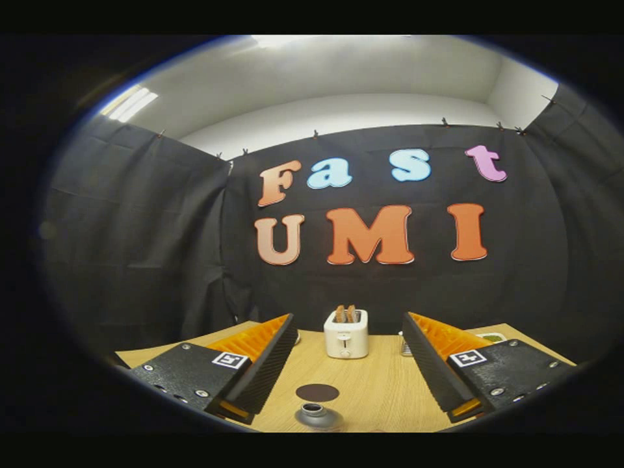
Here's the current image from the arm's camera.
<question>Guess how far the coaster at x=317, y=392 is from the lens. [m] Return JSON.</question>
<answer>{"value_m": 0.378}</answer>
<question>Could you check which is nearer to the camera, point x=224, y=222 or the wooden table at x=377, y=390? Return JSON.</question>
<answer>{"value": "wooden table at x=377, y=390"}</answer>
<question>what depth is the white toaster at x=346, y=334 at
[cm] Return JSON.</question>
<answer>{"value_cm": 54.3}</answer>
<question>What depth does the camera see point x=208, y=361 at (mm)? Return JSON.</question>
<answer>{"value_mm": 68}</answer>
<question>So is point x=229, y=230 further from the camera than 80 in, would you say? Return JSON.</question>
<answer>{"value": false}</answer>
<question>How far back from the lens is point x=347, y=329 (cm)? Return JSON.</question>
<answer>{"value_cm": 55.3}</answer>
